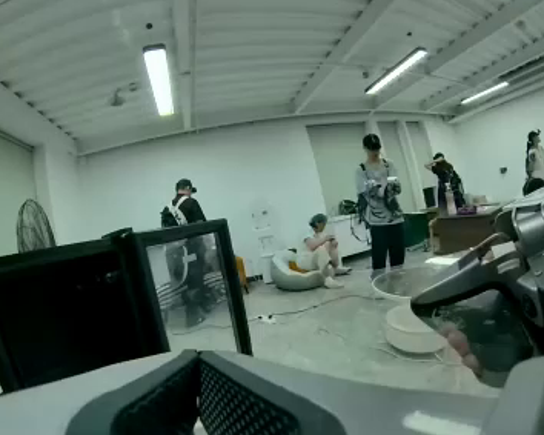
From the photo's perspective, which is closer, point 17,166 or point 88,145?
point 17,166

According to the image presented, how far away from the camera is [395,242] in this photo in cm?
251.0

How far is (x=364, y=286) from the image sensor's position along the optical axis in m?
2.784

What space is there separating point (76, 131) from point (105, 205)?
4.140 ft

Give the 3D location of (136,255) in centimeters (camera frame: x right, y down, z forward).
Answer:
(-31.7, 9.0, 47.7)

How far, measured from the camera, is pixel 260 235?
3723 millimetres

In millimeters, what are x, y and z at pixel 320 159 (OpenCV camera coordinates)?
(931, -1094, 4537)

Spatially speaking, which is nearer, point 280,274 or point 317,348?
point 317,348

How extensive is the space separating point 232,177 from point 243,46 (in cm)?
197.5

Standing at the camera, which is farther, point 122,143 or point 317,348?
point 122,143

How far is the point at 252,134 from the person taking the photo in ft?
13.282

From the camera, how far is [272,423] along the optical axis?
6.1 cm

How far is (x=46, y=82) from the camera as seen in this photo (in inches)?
57.97

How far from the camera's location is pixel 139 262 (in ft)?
1.561

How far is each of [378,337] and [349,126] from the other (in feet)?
14.224

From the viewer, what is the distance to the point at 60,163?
2348 millimetres

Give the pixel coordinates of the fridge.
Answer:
(68,305)

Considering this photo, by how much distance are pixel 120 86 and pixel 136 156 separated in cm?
135.7
